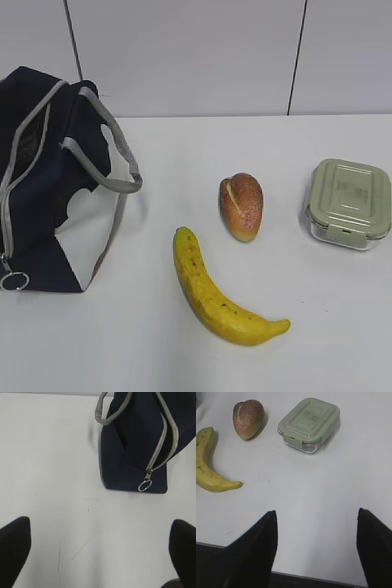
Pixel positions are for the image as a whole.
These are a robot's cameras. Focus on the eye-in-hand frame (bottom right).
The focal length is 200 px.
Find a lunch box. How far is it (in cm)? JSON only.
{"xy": [309, 423], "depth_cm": 43.1}
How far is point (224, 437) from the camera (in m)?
0.484
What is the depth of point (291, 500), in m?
0.389
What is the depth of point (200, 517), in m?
0.366
